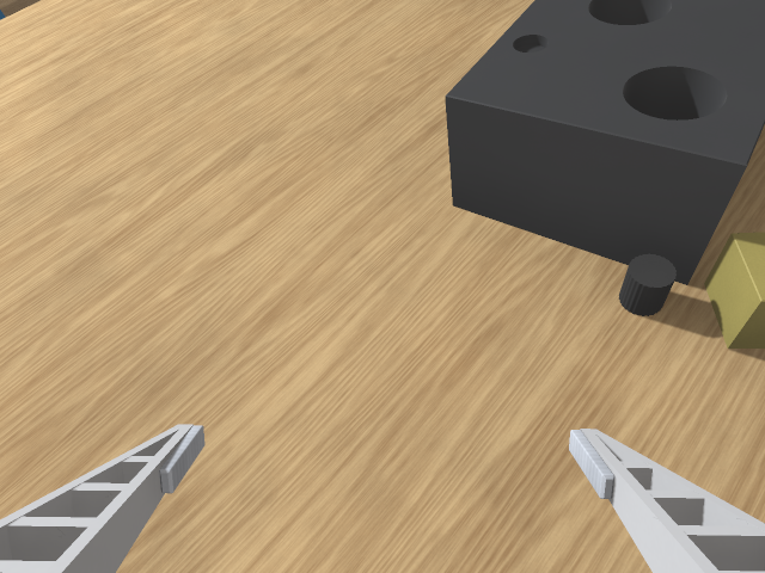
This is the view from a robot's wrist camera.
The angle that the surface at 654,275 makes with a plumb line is 90 degrees.
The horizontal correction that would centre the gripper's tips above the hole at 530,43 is 7 in.
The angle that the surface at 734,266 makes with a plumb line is 0 degrees.
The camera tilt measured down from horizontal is 51 degrees.
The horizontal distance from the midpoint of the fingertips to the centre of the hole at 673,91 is 7 in.
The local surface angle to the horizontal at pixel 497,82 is 0 degrees.
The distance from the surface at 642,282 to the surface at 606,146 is 2 in.
